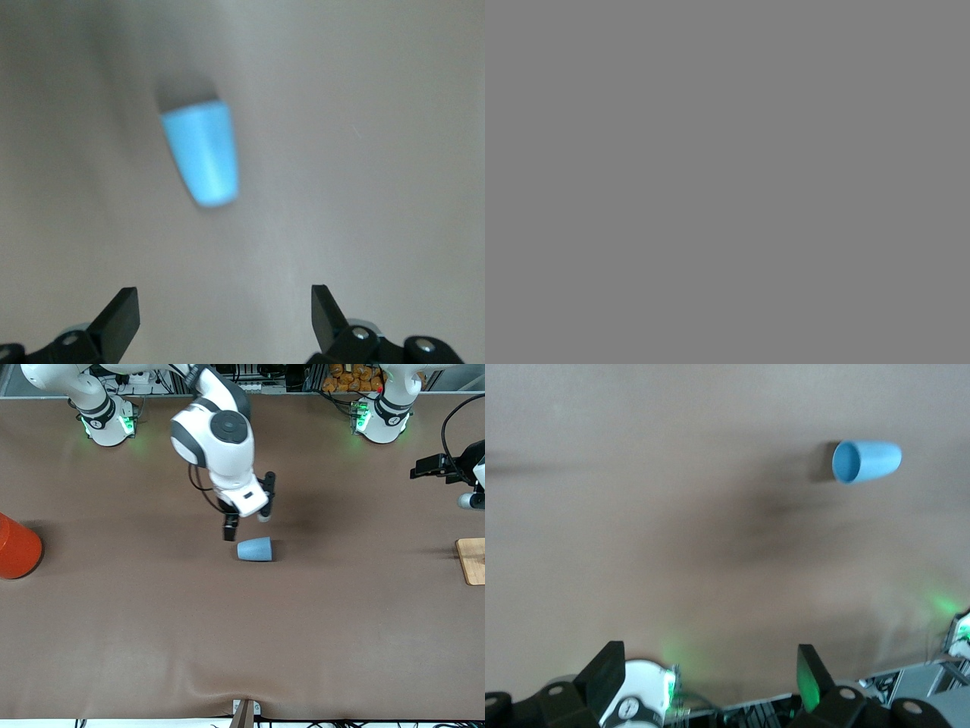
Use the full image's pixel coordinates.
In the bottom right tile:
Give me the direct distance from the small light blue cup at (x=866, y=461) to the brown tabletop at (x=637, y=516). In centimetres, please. 41.5
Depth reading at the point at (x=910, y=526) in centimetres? 69.8
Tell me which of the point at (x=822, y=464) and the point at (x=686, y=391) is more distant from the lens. point at (x=822, y=464)
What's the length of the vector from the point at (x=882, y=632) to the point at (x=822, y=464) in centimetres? 56.0
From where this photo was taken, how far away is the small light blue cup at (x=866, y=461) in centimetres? 50.5
